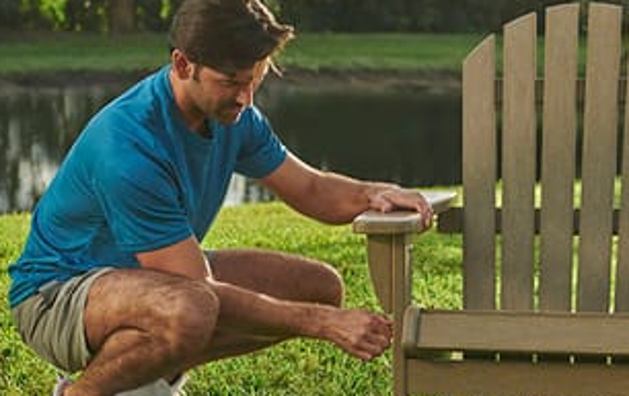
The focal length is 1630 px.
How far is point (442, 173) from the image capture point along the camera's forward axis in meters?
17.3

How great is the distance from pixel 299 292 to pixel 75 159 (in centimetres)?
75

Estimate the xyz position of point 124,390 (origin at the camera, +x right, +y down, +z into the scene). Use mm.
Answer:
(-482, 490, 4156)

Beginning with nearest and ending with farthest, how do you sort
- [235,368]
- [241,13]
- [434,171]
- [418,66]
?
[241,13] → [235,368] → [434,171] → [418,66]

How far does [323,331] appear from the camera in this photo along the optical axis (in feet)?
12.6

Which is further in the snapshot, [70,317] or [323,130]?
[323,130]

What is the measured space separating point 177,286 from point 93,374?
369 mm

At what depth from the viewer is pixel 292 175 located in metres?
4.52

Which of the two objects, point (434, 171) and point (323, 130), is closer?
point (434, 171)

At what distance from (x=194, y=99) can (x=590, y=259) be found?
1.22 metres

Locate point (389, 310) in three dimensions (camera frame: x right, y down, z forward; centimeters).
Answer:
(19, 29, 410)

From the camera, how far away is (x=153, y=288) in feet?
13.1

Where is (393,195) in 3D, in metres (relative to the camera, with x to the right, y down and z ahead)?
(0.21, -0.01, 4.26)

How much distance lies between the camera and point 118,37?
3467 cm

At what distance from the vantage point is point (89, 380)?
415 centimetres

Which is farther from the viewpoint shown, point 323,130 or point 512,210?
point 323,130

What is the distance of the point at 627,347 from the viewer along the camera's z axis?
3925mm

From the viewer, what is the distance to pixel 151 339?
4.02 meters

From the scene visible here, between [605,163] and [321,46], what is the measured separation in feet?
96.5

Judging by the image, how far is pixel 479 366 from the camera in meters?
4.08

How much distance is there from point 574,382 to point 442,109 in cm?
2128

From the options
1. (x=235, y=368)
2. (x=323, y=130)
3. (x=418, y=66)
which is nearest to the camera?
(x=235, y=368)

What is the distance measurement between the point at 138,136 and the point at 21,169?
13361 millimetres
